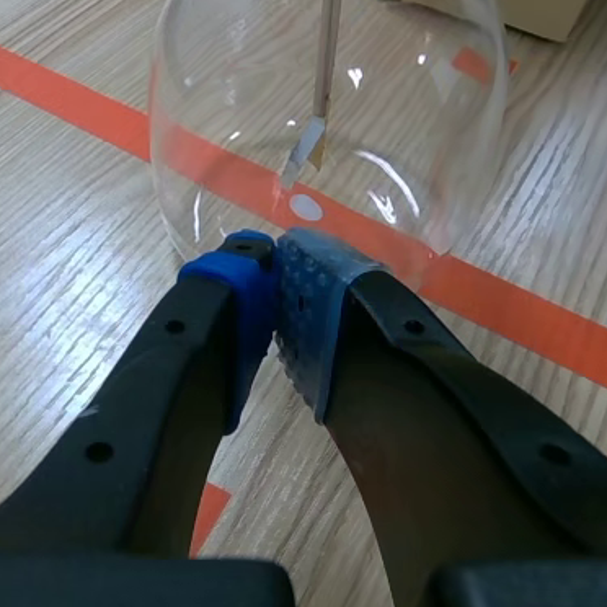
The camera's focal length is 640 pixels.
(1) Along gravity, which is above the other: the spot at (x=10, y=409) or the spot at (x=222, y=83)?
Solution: the spot at (x=222, y=83)
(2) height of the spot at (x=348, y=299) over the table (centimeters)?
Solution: 6 cm
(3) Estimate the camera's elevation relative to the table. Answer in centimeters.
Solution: 16 cm
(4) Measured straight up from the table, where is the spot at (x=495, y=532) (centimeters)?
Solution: 8 cm
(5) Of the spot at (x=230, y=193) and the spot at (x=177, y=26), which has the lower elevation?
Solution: the spot at (x=230, y=193)
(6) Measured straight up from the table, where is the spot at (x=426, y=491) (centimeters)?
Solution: 7 cm
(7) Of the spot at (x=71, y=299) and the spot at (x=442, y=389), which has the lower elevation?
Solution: the spot at (x=71, y=299)
